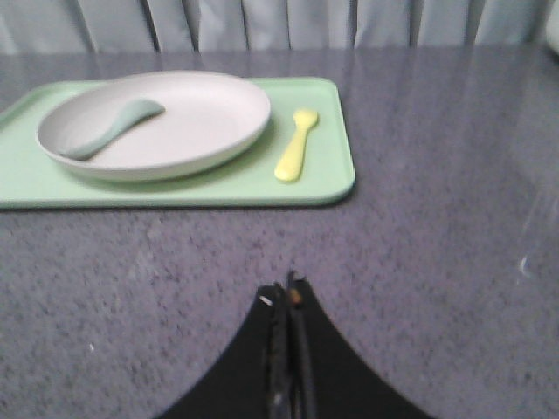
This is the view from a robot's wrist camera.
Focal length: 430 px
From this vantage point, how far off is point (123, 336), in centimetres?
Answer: around 25.0 centimetres
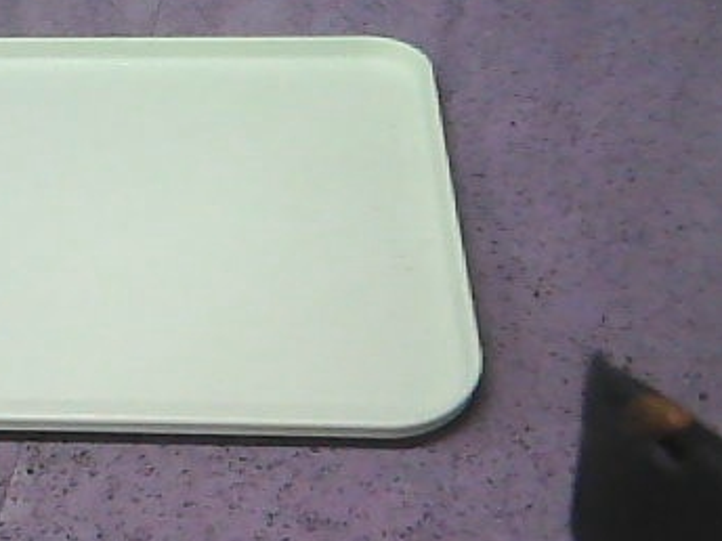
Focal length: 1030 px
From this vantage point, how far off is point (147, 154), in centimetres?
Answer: around 47.7 centimetres
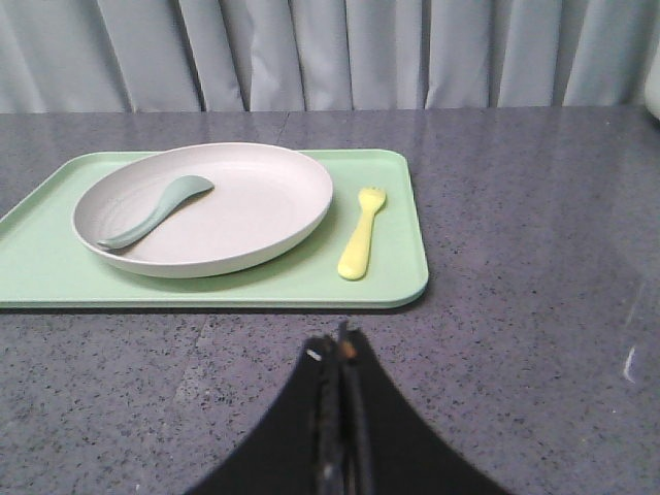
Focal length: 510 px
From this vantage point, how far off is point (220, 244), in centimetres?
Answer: around 43.9 centimetres
